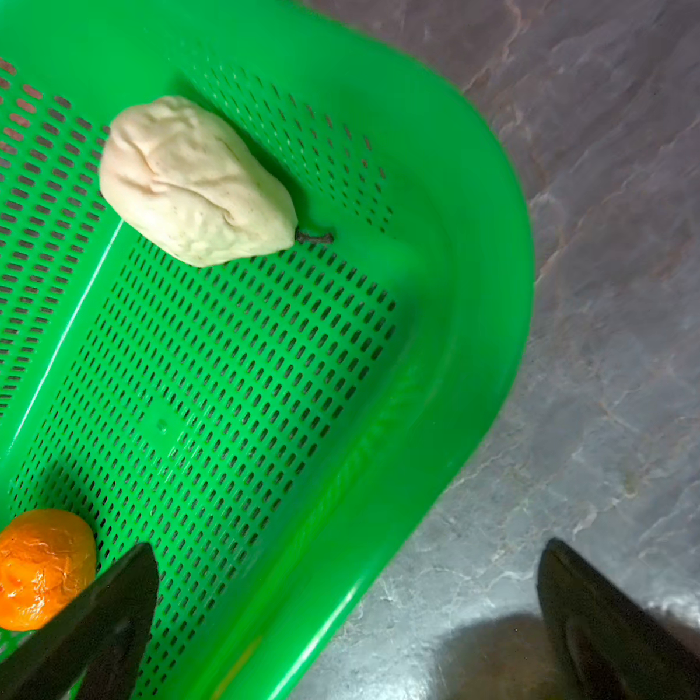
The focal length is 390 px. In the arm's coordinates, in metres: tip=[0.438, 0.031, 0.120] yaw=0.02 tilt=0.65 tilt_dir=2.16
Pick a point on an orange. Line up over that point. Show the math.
Orange: pixel (36, 570)
Going straight down, the gripper lands at: (349, 550)
Error right in the picture ≈ -0.201 m
Error up in the picture ≈ -0.059 m
Picture right, in the arm's axes = (cos(yaw), sin(yaw)) = (cos(0.02), sin(0.02)) = (1.000, 0.020)
Picture up, in the arm's axes = (-sin(yaw), cos(yaw)) = (-0.020, 1.000)
Move = error right · picture right + error up · picture up = -0.201 · (1.000, 0.020) + (-0.059) · (-0.020, 1.000) = (-0.200, -0.063) m
Target = tip + move = (0.438, 0.031) + (-0.200, -0.063) = (0.238, -0.032) m
Length of the move = √((-0.200)² + (-0.063)²) = 0.210 m
Lined up to begin with (within 0.02 m)? 0.210 ≥ 0.02, so no
